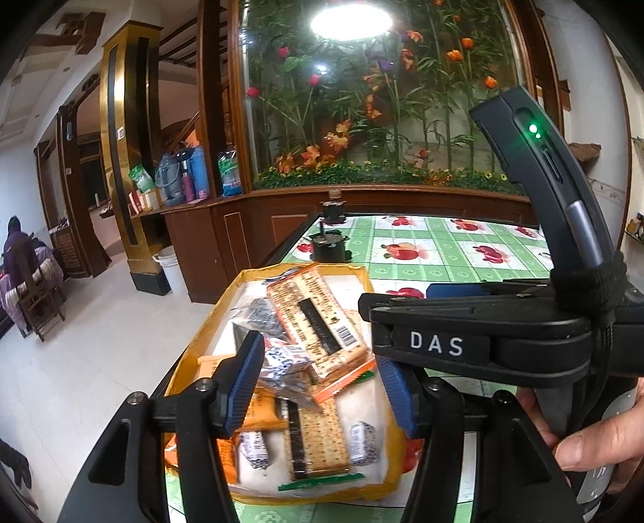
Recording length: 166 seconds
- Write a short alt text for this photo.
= A handheld black gripper reaches over a tray of packaged snacks on a table with a fruit-patterned cloth.
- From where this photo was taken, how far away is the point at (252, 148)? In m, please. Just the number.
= 1.352
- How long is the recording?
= 166 seconds
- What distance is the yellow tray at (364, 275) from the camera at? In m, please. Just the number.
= 0.342
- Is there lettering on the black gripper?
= Yes, it reads DAS.
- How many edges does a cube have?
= 12 edges
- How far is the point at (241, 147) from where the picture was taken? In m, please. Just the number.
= 1.300
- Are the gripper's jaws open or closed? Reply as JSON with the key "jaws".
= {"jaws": "open"}
